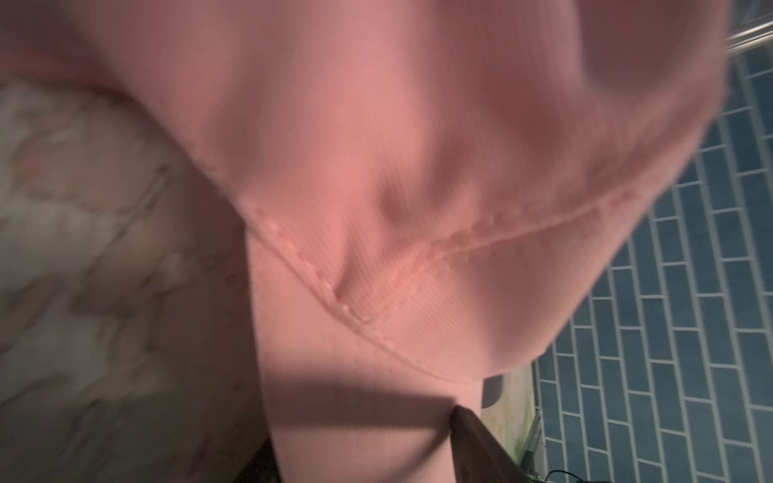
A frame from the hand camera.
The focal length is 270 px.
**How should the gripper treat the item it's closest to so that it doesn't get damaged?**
Pinch it gently and lift slowly, since it's soft fabric that could snag or stretch.

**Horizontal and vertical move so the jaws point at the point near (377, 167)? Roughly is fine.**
0 cm left, then 8 cm up.

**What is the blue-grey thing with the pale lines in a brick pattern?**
A tiled wall

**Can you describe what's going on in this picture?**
A piece of pink stitched fabric fills much of the view, hanging close to the camera with dark gripper fingers near the bottom edge. To the left is a marbled, stone-like surface, and on the right is a wall of blue-grey tiles with pale grout. The view is tilted, and parts of it are blurry.

